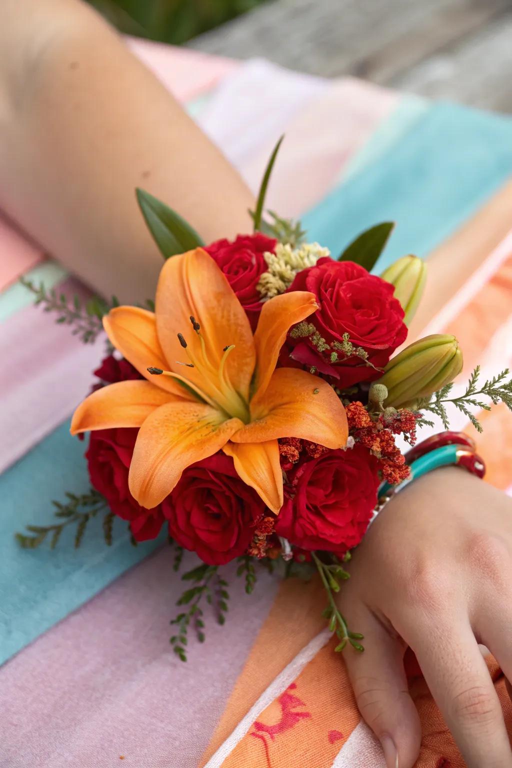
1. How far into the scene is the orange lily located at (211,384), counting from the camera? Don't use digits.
four hundred thirty-four millimetres
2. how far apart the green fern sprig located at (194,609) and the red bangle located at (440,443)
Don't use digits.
one hundred thirty millimetres
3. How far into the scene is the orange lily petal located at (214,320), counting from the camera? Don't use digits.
four hundred thirty-six millimetres
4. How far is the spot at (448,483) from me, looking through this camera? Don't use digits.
four hundred fifty millimetres
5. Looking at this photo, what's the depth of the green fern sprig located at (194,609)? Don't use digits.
four hundred fifty-three millimetres
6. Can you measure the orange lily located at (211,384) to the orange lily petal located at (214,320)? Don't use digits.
twenty-seven millimetres
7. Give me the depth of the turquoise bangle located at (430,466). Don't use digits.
four hundred fifty-five millimetres
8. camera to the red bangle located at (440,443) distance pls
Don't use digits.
four hundred fifty-seven millimetres
